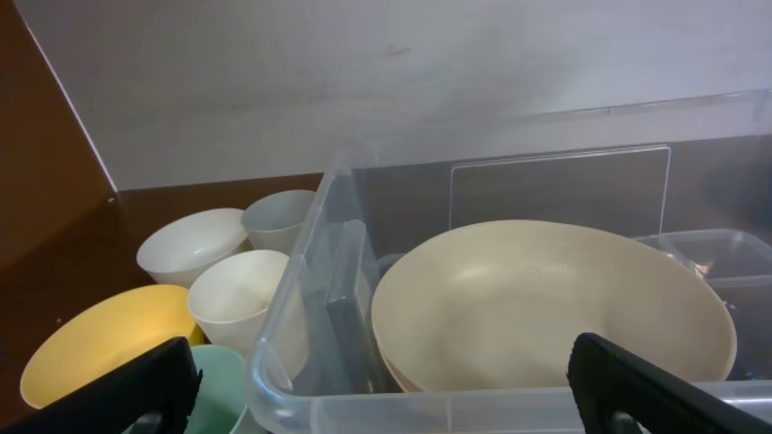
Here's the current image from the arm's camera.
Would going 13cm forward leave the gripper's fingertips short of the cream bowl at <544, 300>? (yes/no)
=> Yes
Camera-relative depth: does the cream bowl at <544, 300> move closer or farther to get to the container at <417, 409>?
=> Closer
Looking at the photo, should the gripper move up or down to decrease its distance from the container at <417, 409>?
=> Down
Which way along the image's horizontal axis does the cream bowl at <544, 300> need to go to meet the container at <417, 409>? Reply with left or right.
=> Left
